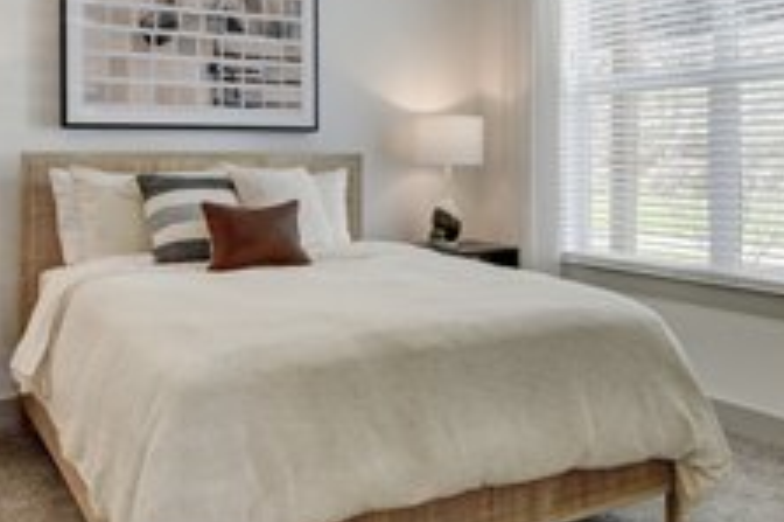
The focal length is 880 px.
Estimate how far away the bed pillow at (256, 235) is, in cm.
317.6
